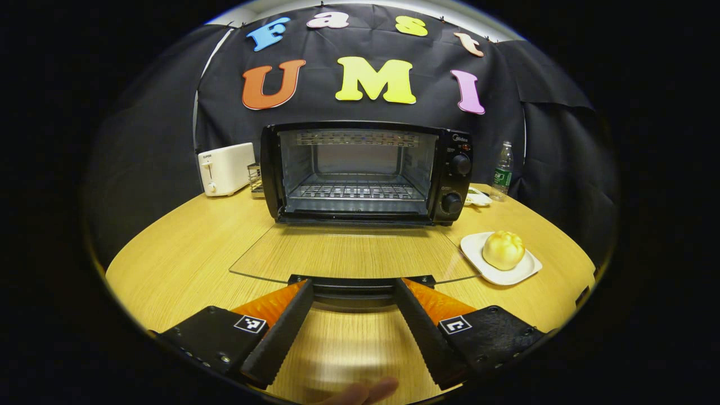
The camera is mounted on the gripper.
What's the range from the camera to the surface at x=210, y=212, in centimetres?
32.5 cm
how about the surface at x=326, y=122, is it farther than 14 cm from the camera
yes
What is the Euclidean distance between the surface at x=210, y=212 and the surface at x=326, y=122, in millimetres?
360 mm
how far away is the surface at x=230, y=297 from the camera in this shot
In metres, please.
0.140 m
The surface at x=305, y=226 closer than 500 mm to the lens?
yes
